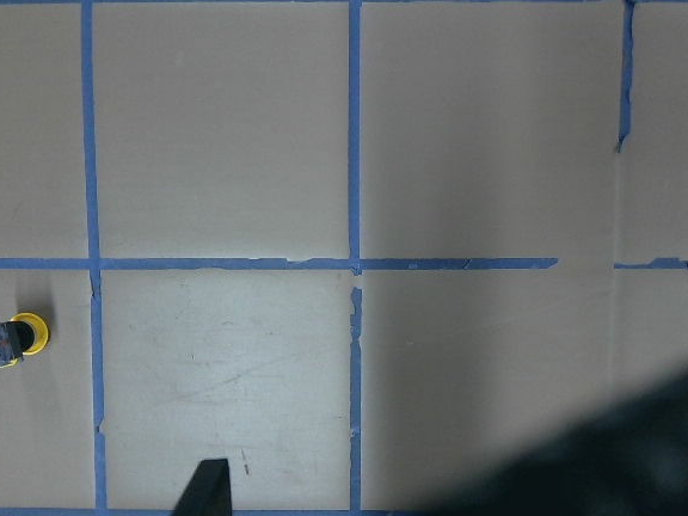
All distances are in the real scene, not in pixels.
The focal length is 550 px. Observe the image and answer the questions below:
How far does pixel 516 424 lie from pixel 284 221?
0.947ft

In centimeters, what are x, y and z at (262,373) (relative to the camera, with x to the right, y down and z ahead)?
(-7.7, 10.8, 51.8)

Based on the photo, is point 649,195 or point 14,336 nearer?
point 14,336

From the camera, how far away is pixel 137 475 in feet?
1.72

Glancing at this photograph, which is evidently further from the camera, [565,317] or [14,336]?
[565,317]

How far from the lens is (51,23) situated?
503 millimetres

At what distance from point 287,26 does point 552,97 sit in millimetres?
246

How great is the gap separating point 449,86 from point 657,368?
1.068 feet

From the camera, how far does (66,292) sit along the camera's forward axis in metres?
0.52

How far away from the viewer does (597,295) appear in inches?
20.06

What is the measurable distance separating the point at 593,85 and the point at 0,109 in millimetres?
536

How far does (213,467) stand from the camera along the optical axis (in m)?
0.14

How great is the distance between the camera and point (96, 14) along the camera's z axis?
50.2 cm

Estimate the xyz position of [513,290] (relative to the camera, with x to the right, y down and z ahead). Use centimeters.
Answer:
(15.6, 3.0, 51.0)

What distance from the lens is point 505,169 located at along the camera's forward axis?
1.655 ft

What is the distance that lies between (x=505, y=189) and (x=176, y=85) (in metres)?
0.31

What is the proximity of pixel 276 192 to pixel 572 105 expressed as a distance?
279mm

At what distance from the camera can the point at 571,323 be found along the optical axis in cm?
51.1

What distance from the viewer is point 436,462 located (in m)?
0.52

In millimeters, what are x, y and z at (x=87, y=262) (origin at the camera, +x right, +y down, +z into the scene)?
(-237, 4, 515)
